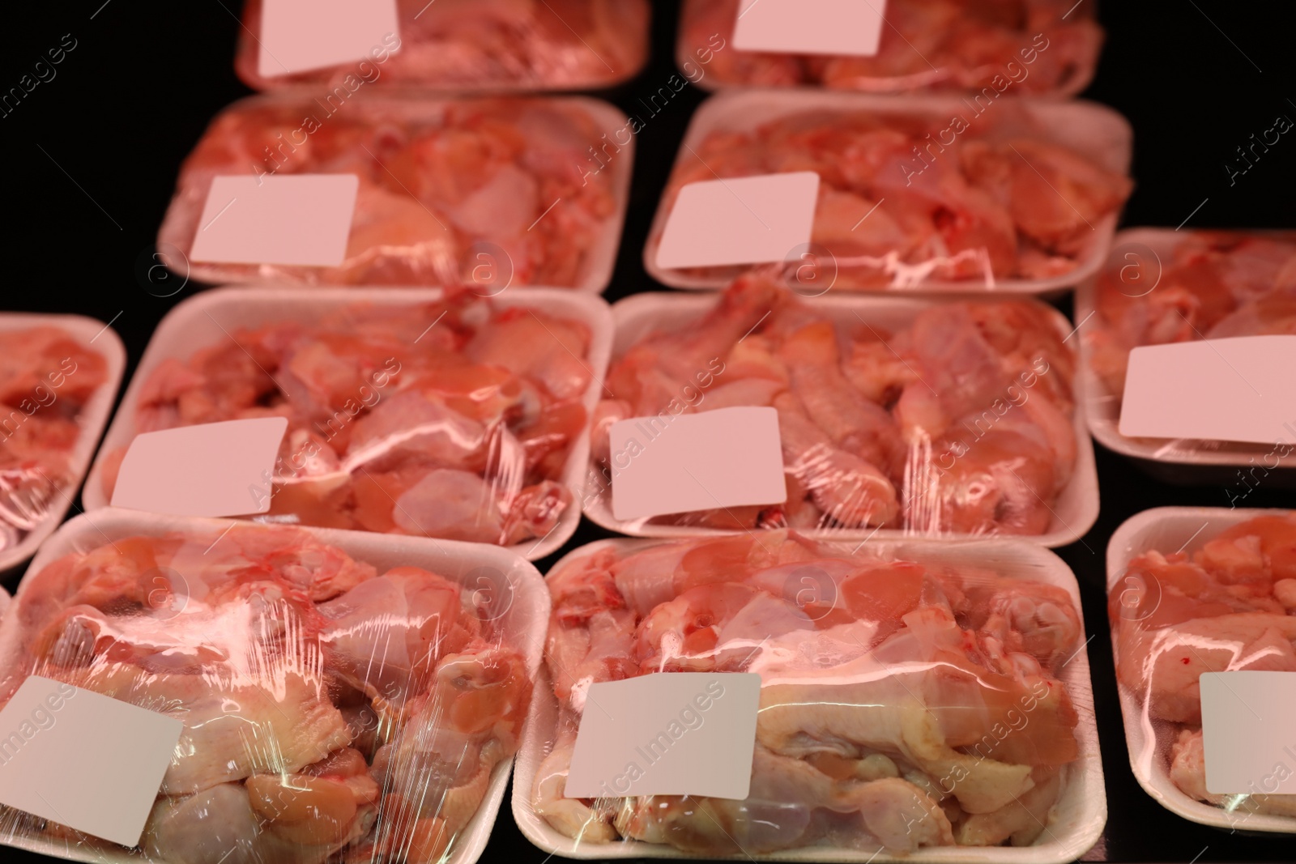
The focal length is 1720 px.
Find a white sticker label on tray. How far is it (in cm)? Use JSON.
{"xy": [667, 738], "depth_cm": 63.3}
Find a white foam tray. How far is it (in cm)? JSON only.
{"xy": [323, 300], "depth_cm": 82.4}
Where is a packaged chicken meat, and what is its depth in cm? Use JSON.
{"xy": [388, 403], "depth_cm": 75.7}
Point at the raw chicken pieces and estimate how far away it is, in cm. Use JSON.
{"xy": [835, 695], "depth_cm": 62.9}
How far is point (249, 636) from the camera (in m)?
0.665
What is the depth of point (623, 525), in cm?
72.8
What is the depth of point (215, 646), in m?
0.664
